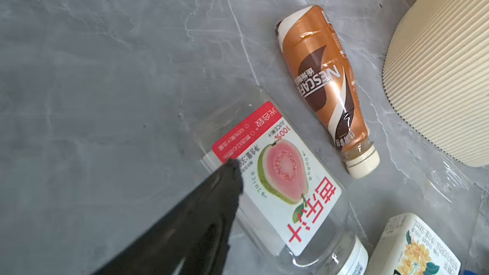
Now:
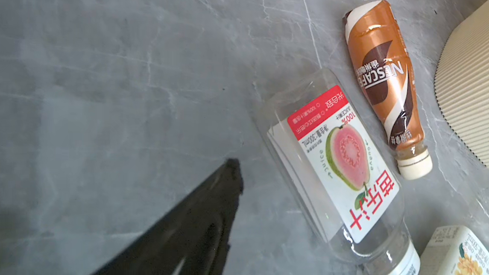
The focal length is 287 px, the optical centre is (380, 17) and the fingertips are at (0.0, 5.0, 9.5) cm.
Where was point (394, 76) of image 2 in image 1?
[331, 81]
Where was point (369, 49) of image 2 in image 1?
[303, 57]
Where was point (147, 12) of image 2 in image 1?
[41, 59]
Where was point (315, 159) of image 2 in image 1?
[247, 182]
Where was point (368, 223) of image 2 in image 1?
[308, 234]
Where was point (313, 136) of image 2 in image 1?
[243, 159]
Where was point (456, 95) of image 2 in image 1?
[403, 85]
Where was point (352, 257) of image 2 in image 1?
[297, 268]
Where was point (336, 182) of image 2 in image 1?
[271, 201]
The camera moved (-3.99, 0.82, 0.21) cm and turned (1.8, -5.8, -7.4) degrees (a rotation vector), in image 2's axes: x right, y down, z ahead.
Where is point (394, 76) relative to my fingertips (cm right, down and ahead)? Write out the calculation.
In image 1: (331, 81)
Lens distortion: small
Corrected for the turn = (331, 81) rotated by (-1.8, 5.8, 7.4) degrees = (352, 85)
Shift in x = 352 - 394 = -42 px
Pixels from centre = 352 - 380 = -28 px
Depth = (focal length * move right - pixels from centre * move ahead) / shift = (287 * (-3.99) - (-28) * 0.21) / (-42) = (-1145.13 - (-5.88)) / (-42) = -1139.25 / (-42) = 27.1 cm
Right of the camera ≈ 1.3 cm
Down from the camera ≈ 5.3 cm
Offset = (right, down, depth) - fingertips = (1.3, 5.3, 27.1) - (0.0, 5.0, 9.5) = (1.3, 0.3, 17.6) cm
If I closed now, would that point be between the fingertips? no
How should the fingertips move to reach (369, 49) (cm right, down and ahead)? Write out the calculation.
In image 1: (303, 57)
Lens distortion: small
Corrected for the turn = (303, 57) rotated by (-1.8, 5.8, 7.4) degrees = (328, 57)
Shift in x = 328 - 369 = -41 px
Pixels from centre = 328 - 380 = -52 px
Depth = (focal length * move right - pixels from centre * move ahead) / shift = (287 * (-3.99) - (-52) * 0.21) / (-41) = (-1145.13 - (-10.92)) / (-41) = -1134.21 / (-41) = 27.7 cm
Right of the camera ≈ -1.1 cm
Down from the camera ≈ 2.9 cm
Offset = (right, down, depth) - fingertips = (-1.1, 2.9, 27.7) - (0.0, 5.0, 9.5) = (-1.1, -2.1, 18.2) cm
If I closed now, would that point be between the fingertips? no
